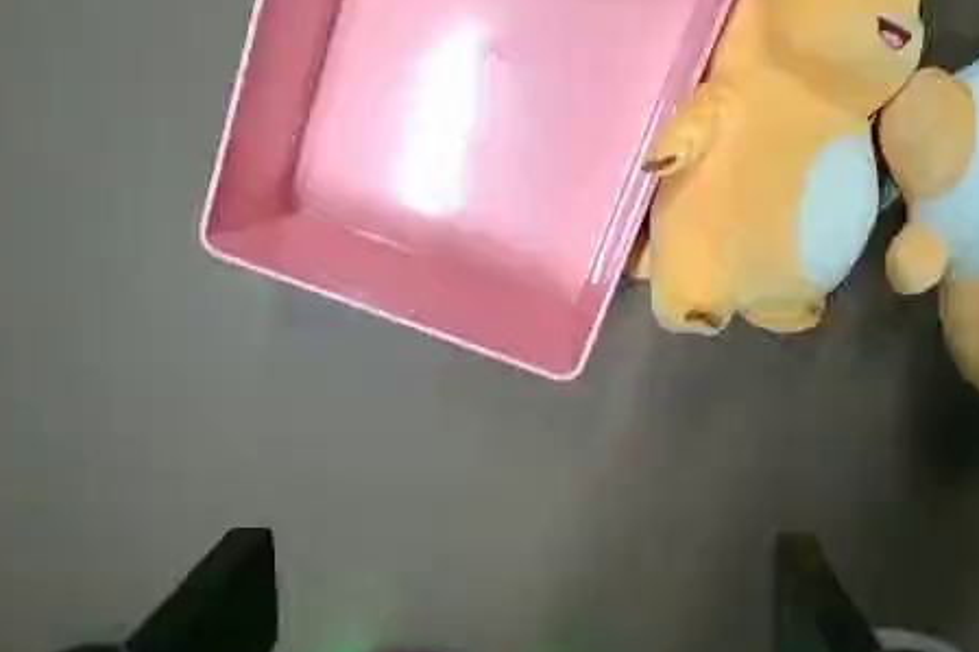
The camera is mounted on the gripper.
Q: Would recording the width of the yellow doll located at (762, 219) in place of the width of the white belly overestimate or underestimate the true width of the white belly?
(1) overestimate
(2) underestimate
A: 1
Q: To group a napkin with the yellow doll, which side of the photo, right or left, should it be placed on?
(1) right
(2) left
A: 1
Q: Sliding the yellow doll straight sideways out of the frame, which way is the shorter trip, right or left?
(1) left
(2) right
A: 2
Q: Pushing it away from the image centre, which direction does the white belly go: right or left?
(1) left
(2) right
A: 2
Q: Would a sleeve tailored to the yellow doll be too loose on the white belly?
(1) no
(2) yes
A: 2
